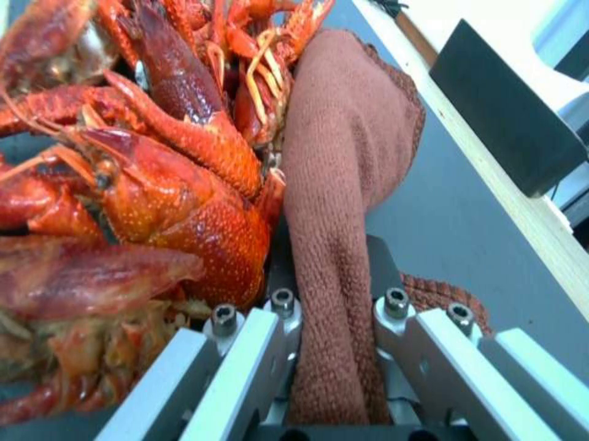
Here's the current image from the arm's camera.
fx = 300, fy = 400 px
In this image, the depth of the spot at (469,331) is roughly 8.2 cm.
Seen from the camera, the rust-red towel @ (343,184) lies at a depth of 10.5 cm.
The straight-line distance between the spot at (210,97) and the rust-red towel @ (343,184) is 6.0 cm.
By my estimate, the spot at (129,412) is 6.2 cm from the camera.
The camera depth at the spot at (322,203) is 10.2 cm.
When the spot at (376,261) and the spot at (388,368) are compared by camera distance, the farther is the spot at (376,261).
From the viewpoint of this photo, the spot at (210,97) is 12.0 cm away.
